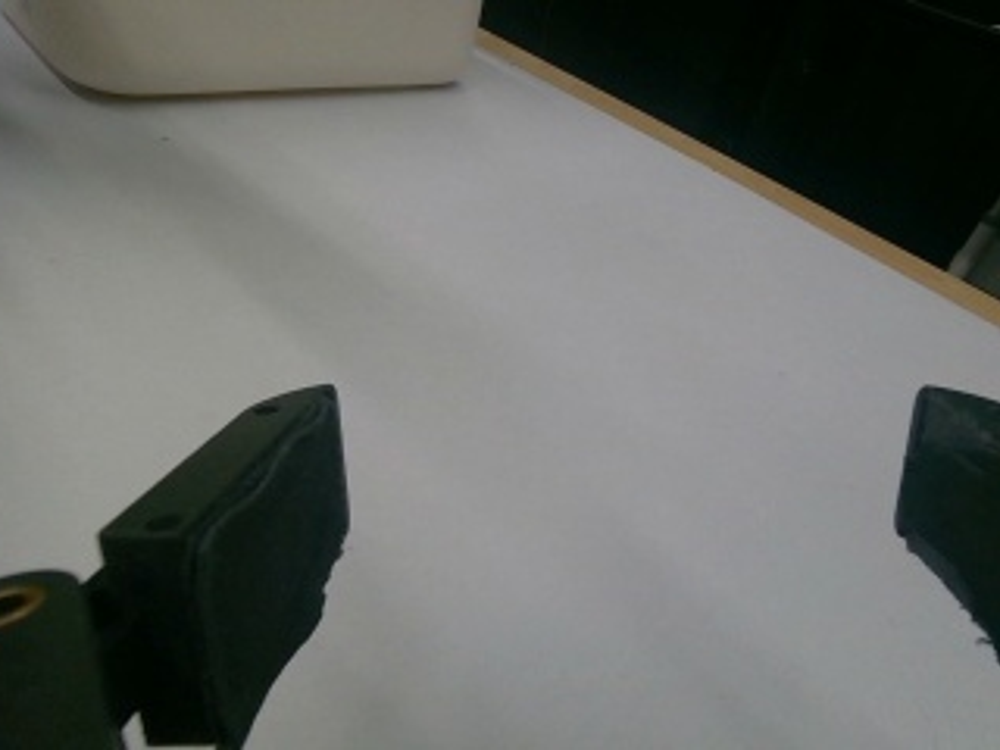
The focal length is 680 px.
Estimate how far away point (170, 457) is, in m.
0.180
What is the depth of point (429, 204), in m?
0.324
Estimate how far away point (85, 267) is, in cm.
23.1
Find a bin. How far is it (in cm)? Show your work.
Pixel: (248, 42)
Edges: (32, 48), (470, 48)
Span in the image = 470 − 32 = 438 px
Actual span ≈ 23.2 cm
Depth = focal length × actual span ÷ span in the image = 680 × 23.2 ÷ 438 = 36.0 cm
